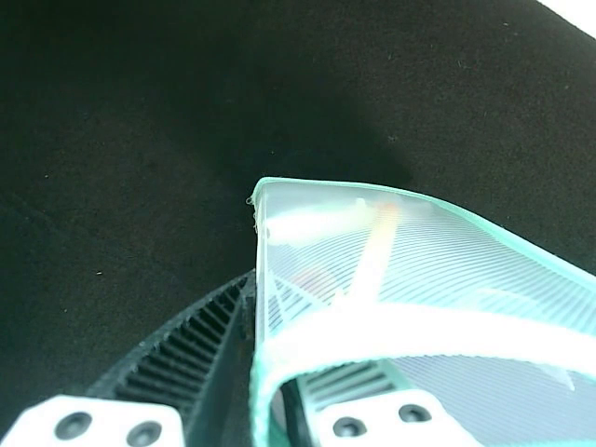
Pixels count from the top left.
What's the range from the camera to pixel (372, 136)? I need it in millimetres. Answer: 198 millimetres
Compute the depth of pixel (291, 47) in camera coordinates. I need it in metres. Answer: 0.185 metres
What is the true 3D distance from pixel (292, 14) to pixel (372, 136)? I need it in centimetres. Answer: 6.3 centimetres
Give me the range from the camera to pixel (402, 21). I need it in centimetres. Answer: 18.7 centimetres
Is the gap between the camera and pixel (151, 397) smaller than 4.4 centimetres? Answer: no
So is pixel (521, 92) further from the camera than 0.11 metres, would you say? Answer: yes
